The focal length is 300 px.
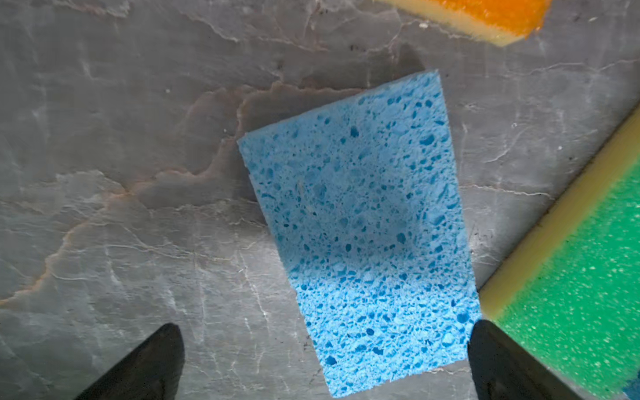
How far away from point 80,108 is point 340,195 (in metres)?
0.11

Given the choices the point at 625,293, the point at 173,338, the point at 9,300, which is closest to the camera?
the point at 173,338

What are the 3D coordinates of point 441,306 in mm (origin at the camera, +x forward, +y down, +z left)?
(130, 43, -53)

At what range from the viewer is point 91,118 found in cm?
11.7

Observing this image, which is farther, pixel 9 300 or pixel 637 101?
pixel 9 300

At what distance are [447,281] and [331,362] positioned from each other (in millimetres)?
62

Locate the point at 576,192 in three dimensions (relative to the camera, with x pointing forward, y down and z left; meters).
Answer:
(0.122, -0.003, -0.109)

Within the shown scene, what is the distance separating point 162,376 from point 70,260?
0.268 feet

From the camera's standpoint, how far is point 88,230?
132 mm

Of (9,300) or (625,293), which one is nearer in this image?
(625,293)

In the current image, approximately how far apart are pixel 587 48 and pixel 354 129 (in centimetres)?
9.8

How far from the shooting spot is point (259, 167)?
0.11 metres

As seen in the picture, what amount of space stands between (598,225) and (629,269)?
2.3 centimetres

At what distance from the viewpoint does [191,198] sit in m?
0.13

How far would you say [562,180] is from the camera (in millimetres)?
126

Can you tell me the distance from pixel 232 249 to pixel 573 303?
0.15 metres

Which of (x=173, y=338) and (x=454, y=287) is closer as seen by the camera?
(x=173, y=338)

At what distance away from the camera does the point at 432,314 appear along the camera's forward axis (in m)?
0.13

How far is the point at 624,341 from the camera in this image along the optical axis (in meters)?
0.13

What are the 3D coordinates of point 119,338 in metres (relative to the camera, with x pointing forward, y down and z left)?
(0.149, 0.062, 0.096)

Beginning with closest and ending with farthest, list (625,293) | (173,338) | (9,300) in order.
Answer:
1. (173,338)
2. (625,293)
3. (9,300)

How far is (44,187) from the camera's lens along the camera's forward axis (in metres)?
0.13

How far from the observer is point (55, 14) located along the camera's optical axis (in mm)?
105
